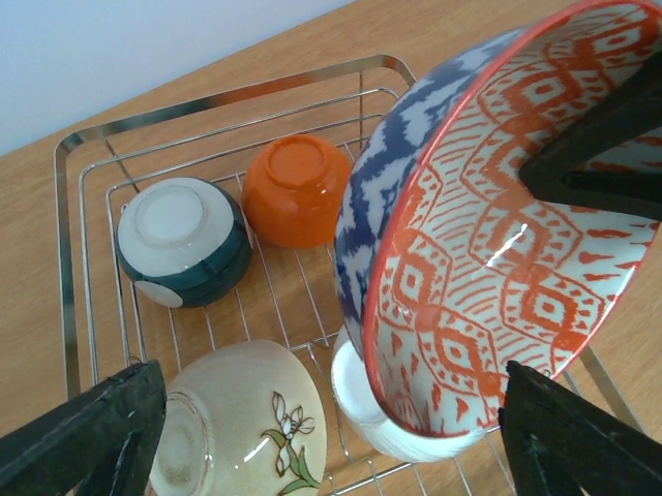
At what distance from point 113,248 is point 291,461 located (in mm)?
294

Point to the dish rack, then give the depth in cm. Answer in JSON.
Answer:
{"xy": [67, 259], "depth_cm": 29.0}

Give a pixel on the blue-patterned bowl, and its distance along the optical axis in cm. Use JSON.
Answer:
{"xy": [486, 238], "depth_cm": 15.2}

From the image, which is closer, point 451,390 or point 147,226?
point 451,390

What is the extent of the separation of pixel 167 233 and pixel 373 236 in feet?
0.894

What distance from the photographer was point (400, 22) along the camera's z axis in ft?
1.847

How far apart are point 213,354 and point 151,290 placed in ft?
0.343

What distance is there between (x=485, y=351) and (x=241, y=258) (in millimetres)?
245

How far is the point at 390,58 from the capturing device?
36.4cm

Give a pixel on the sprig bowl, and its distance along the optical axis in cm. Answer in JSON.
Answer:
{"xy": [243, 419], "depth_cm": 21.6}

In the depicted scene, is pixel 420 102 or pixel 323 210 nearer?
pixel 420 102

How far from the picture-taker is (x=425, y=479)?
1.025 ft

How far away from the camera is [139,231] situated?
31.6 centimetres

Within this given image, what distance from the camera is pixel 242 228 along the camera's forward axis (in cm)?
34.7

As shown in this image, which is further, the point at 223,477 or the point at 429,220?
the point at 223,477

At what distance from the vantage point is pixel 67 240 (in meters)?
0.298

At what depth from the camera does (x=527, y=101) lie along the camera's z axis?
0.407ft

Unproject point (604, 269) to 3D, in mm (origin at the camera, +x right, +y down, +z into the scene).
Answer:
(97, 8, 141)

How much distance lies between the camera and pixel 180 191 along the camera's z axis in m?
0.332

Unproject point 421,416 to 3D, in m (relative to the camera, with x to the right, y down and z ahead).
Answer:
(0.027, 0.050, 0.118)
